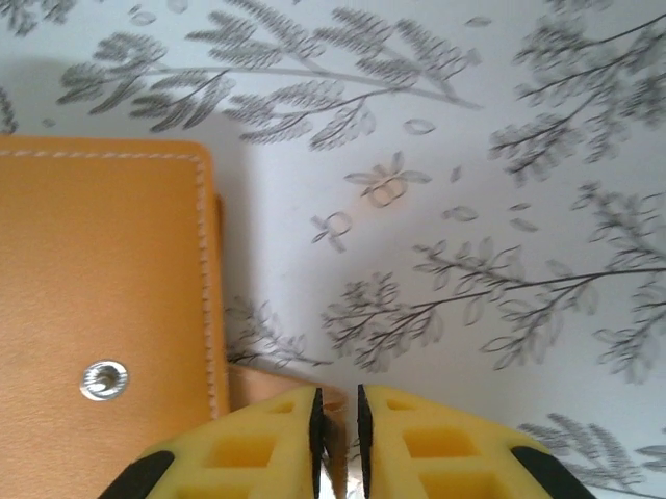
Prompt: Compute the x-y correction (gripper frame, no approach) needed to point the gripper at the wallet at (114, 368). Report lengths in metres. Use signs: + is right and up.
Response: -0.049, +0.011

